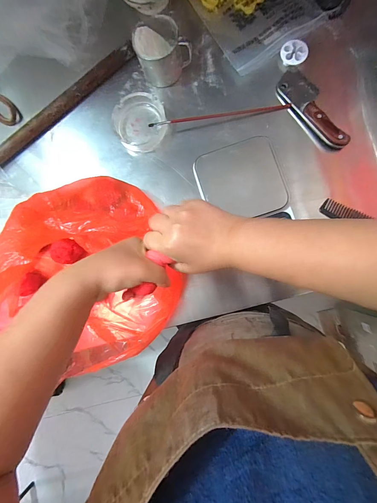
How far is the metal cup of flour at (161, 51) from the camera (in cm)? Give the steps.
Opposite edges: (149, 16), (176, 82)
Physical span ≈ 13.5 cm
Span in the image = √((176 - 149)² + (82 - 16)²) = 71 px
Focal length ≈ 260 px
Distance = focal length · physical span / span in the image = 260 · 13.5 / 71 = 49.4 cm
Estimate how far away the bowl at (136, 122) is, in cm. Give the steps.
Opposite edges: (139, 91), (139, 152)
Physical span ≈ 12.1 cm
Span in the image = 152 - 91 = 61 px
Distance = focal length · physical span / span in the image = 260 · 12.1 / 61 = 51.6 cm
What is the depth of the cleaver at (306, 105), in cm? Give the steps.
Opposite edges: (282, 75), (344, 147)
Physical span ≈ 17.4 cm
Span in the image = √((344 - 282)² + (147 - 75)²) = 95 px
Distance = focal length · physical span / span in the image = 260 · 17.4 / 95 = 47.6 cm
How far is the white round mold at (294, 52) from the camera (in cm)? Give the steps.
Opposite edges: (279, 53), (308, 53)
Physical span ≈ 5.6 cm
Span in the image = 308 - 279 = 29 px
Distance = focal length · physical span / span in the image = 260 · 5.6 / 29 = 50.2 cm
